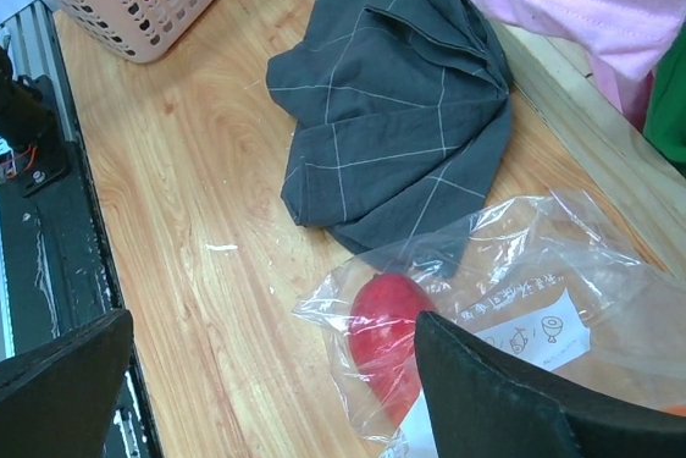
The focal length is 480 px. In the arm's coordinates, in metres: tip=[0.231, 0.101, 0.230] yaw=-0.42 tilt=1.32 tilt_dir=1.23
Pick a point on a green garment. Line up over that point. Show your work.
Green garment: at (665, 125)
Where the gripper would land: (374, 413)
Gap right in the image ≈ 0.188 m
Gap up in the image ≈ 0.138 m
Image right, in the arm's axes = (cos(yaw), sin(yaw)) = (cos(-0.42), sin(-0.42)) = (0.913, -0.408)
Image up, in the arm's axes = (-sin(yaw), cos(yaw)) = (0.408, 0.913)
Move = gap right × image right + gap up × image up = 0.188 × (0.913, -0.408) + 0.138 × (0.408, 0.913) = (0.228, 0.049) m
Target = tip + move = (0.231, 0.101) + (0.228, 0.049) = (0.459, 0.150) m
Distance to move = √(0.228² + 0.049²) = 0.233 m
Already lined up (within 0.02 m)? 0.233 ≥ 0.02, so no
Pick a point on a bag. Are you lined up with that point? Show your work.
Bag: at (570, 307)
Where the gripper would land: (374, 413)
Gap right in the image ≈ 0.112 m
Gap up in the image ≈ 0.031 m
Image right, in the arm's axes = (cos(yaw), sin(yaw)) = (cos(-0.42), sin(-0.42)) = (0.913, -0.408)
Image up, in the arm's axes = (-sin(yaw), cos(yaw)) = (0.408, 0.913)
Move = gap right × image right + gap up × image up = 0.112 × (0.913, -0.408) + 0.031 × (0.408, 0.913) = (0.115, -0.017) m
Target = tip + move = (0.231, 0.101) + (0.115, -0.017) = (0.346, 0.084) m
Distance to move = √(0.115² + (-0.017)²) = 0.116 m
Lined up (within 0.02 m)? 0.116 ≥ 0.02, so no
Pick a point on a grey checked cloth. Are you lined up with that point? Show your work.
Grey checked cloth: at (394, 84)
Where the gripper would land: (374, 413)
Gap right in the image ≈ 0.042 m
Gap up in the image ≈ 0.267 m
Image right, in the arm's axes = (cos(yaw), sin(yaw)) = (cos(-0.42), sin(-0.42)) = (0.913, -0.408)
Image up, in the arm's axes = (-sin(yaw), cos(yaw)) = (0.408, 0.913)
Move = gap right × image right + gap up × image up = 0.042 × (0.913, -0.408) + 0.267 × (0.408, 0.913) = (0.147, 0.227) m
Target = tip + move = (0.231, 0.101) + (0.147, 0.227) = (0.378, 0.328) m
Distance to move = √(0.147² + 0.227²) = 0.270 m
Lined up (within 0.02 m)? 0.270 ≥ 0.02, so no
